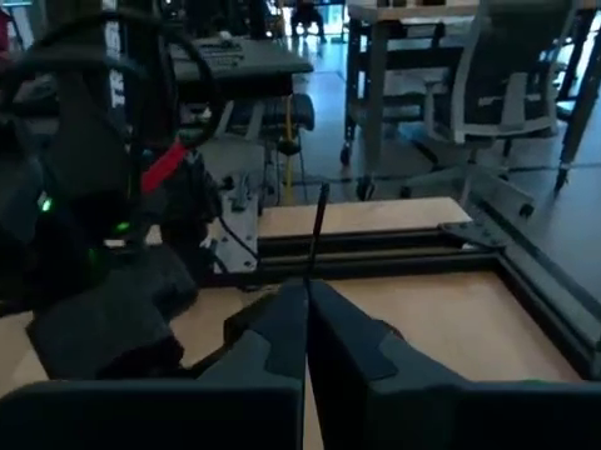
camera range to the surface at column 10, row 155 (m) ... 0.16
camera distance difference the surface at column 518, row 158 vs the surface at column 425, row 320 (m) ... 2.44
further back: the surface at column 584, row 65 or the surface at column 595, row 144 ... surface at column 595, row 144
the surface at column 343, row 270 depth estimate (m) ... 0.49
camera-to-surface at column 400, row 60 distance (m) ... 2.71
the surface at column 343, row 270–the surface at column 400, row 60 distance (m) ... 2.56
